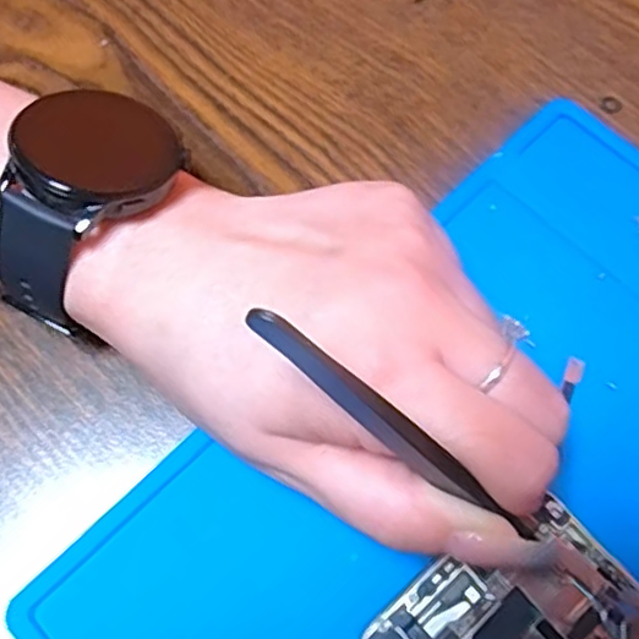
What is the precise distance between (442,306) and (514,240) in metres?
0.076

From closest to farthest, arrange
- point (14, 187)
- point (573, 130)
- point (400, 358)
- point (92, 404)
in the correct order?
point (400, 358)
point (14, 187)
point (92, 404)
point (573, 130)

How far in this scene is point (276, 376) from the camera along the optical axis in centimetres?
15.9

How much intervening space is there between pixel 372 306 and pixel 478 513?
5.0 centimetres

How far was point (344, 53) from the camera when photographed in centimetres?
25.6

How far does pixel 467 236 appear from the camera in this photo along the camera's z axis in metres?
0.228

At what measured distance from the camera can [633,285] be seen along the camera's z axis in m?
0.224

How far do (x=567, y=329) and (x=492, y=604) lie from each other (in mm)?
81

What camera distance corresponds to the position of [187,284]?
0.577 ft

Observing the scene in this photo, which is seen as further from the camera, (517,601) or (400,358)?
(517,601)

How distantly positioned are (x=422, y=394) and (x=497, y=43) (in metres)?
0.162

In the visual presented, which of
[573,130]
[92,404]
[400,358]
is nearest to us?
[400,358]

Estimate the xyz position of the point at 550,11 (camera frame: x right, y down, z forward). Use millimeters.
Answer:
(84, -112, 264)

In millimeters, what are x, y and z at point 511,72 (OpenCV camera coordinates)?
(67, -86, 255)

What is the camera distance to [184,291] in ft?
0.575

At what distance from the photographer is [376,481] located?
162 mm

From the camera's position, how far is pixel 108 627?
7.65 inches

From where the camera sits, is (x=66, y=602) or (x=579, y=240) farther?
(x=579, y=240)

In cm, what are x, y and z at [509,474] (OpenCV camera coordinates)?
(3.9, 3.2, 15.3)

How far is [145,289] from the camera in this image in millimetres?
179

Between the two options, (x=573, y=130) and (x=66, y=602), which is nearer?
(x=66, y=602)

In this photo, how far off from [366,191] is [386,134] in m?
0.062
